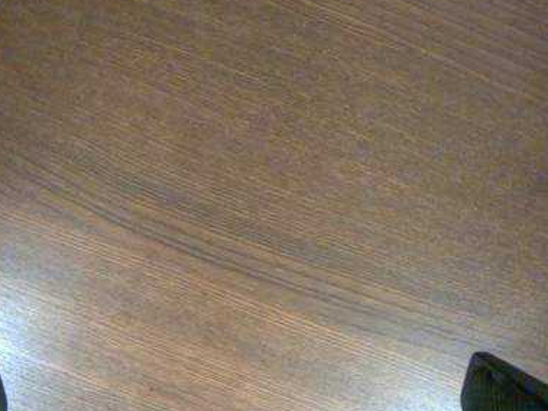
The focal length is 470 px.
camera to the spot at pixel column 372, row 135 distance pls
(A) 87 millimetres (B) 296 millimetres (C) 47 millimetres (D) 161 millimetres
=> B
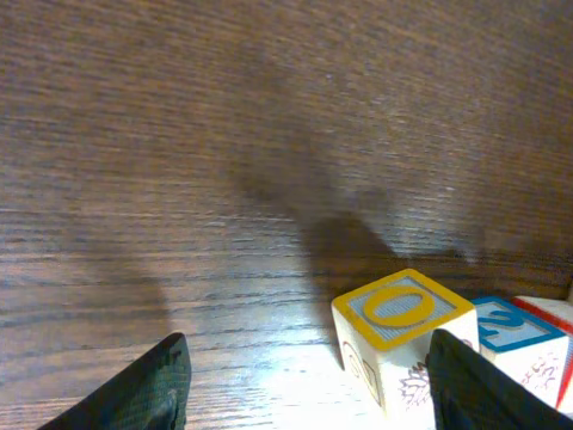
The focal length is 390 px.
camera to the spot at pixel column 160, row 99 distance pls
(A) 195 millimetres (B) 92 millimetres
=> B
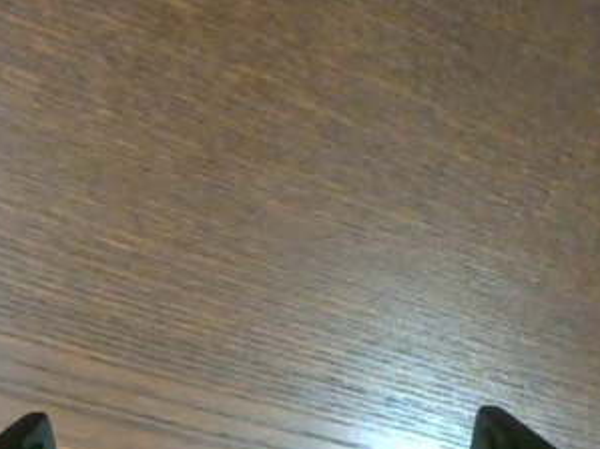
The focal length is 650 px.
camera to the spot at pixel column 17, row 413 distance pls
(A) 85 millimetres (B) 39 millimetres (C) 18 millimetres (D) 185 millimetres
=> D
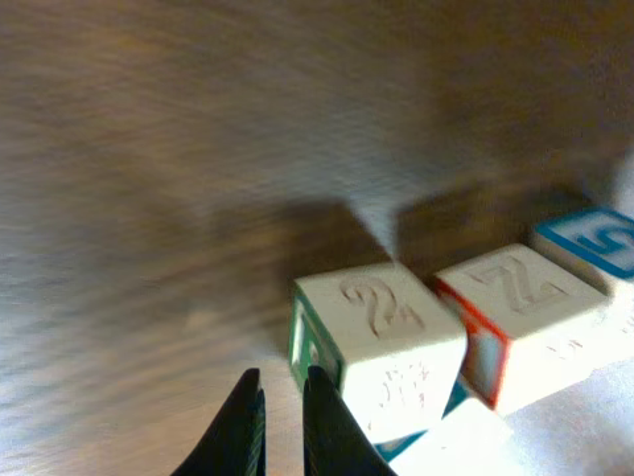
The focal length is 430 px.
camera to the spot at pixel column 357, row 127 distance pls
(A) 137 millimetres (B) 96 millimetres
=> B
